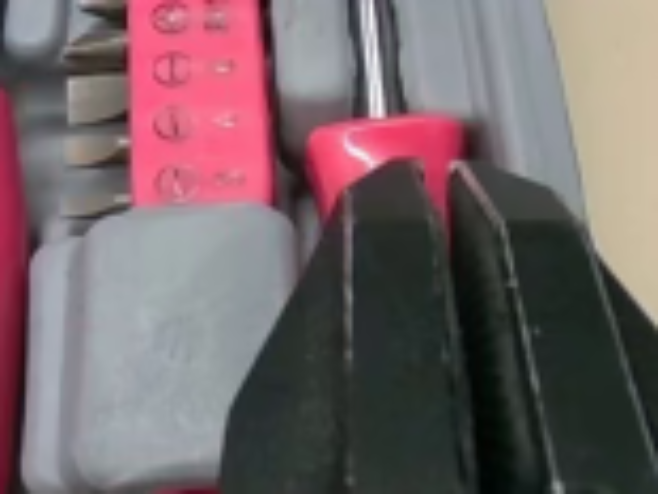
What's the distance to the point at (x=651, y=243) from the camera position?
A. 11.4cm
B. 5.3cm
A.
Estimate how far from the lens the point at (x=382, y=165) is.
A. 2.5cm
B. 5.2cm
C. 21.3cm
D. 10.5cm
D.
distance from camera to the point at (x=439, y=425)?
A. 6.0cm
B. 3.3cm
A.
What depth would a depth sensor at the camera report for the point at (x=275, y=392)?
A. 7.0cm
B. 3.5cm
A.
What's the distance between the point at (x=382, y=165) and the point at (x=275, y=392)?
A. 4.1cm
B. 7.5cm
A.
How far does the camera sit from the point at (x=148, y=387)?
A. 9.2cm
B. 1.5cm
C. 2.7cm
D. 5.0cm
A.
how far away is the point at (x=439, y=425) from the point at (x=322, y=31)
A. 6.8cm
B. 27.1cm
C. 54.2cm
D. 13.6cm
A.
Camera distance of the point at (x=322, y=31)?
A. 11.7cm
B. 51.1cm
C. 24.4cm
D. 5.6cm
A.
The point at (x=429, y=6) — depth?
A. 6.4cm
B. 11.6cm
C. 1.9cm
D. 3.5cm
B.
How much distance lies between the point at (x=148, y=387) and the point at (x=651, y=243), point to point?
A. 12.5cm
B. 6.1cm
B.
